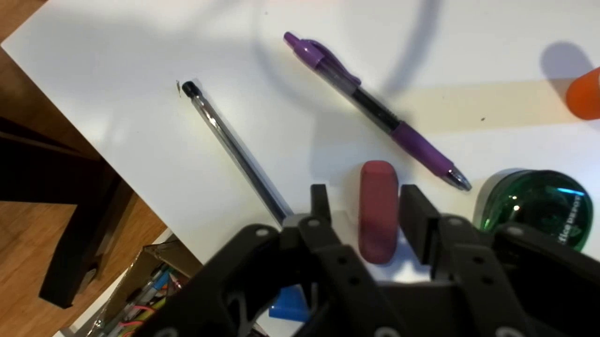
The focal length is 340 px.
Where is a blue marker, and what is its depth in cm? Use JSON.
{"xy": [289, 304], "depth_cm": 18.6}
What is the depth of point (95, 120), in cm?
21.7
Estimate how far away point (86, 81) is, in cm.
22.0
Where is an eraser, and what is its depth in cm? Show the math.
Position in the image: (378, 210)
Opposite edges: (378, 160), (378, 264)
Apparent size = 264 - 160 = 104 px
Actual size ≈ 5.8 cm
Depth = focal length · actual size / apparent size = 340 · 5.8 / 104 = 19.0 cm
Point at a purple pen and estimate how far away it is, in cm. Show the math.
Position in the image: (375, 110)
Opposite edges: (287, 32), (469, 189)
Apparent size = √((469 - 287)² + (189 - 32)²) = 240 px
Actual size ≈ 14.4 cm
Depth = focal length · actual size / apparent size = 340 · 14.4 / 240 = 20.4 cm
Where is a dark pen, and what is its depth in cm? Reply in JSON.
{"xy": [234, 149], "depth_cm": 20.9}
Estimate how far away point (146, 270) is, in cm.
42.8
